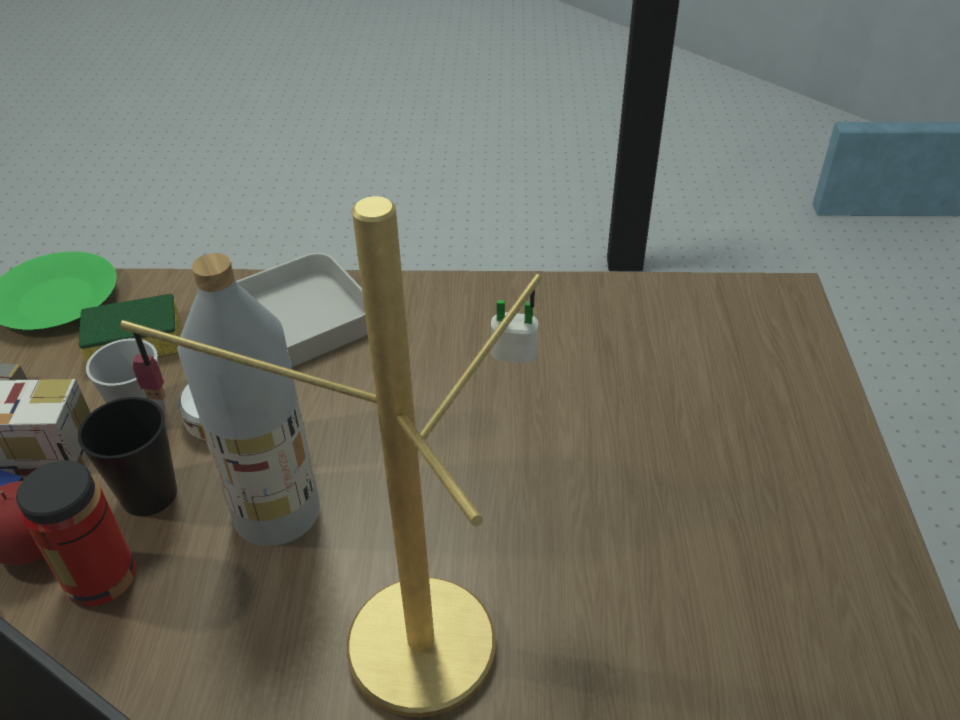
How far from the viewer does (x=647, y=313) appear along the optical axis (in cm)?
114.7

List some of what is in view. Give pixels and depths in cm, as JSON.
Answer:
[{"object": "sponge", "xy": [137, 311], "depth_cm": 110.2}, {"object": "jar", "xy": [76, 532], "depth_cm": 77.4}]

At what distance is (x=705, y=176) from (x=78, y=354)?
199.1cm

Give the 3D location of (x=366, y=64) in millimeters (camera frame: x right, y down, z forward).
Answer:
(-401, -1044, 3219)

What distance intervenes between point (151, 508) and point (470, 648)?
0.359 m

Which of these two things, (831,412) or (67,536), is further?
(831,412)

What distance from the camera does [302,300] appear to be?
1.170 metres

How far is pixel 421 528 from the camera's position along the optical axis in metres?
0.683

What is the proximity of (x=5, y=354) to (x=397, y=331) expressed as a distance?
76.9 centimetres

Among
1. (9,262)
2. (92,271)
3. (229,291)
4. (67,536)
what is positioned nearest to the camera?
(229,291)

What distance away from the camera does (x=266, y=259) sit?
237.9 cm

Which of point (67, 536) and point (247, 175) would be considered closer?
point (67, 536)

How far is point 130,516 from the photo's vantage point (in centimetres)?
92.4

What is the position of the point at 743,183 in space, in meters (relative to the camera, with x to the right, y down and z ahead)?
(0.757, -0.507, 2.617)

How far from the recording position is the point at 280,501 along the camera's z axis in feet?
2.807

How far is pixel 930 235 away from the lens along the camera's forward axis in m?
2.418

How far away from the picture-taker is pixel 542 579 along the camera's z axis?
0.862 metres

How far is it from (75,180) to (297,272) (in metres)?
1.804
